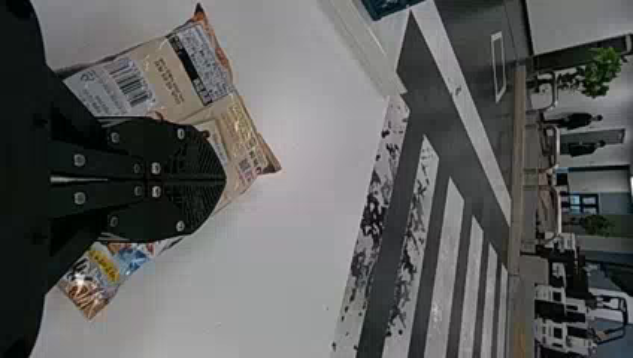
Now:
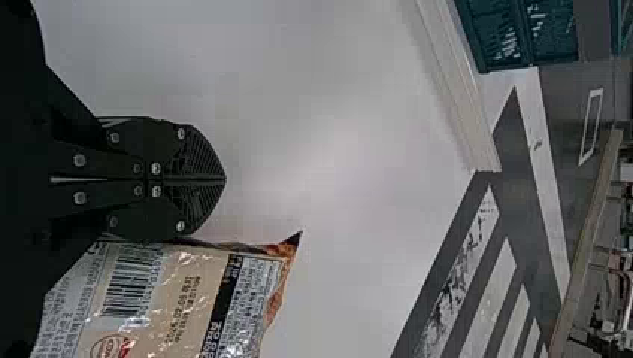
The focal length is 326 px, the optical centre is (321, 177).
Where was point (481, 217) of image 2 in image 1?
[424, 163]
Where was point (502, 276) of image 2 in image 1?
[454, 211]
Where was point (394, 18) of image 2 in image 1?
out of view
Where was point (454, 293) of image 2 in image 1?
[416, 235]
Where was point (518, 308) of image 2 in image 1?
[474, 236]
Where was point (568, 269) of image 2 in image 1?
[507, 195]
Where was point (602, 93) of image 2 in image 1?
[501, 36]
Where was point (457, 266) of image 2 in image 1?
[413, 210]
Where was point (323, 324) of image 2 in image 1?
[299, 213]
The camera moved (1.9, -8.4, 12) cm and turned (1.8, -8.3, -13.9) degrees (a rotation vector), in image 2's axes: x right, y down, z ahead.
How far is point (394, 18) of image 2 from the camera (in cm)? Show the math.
Match in image 1: out of view, so can't triangulate
Depth: about 34.5 cm
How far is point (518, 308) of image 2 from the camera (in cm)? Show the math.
Match in image 1: (474, 236)
Lens distortion: small
Without the rotation = (474, 236) rotated by (-1.8, 8.3, 13.9) degrees = (515, 296)
Shift in y = 296 - 308 = -12 px
Pixels from centre = 296 - 177 = 119 px
Depth = (focal length * move down - pixels from centre * move ahead) / shift = (326 * (-8.4) - 119 * 12) / (-12) = (-2738.4 - 1428) / (-12) = -4166.4 / (-12) = 347.2 cm
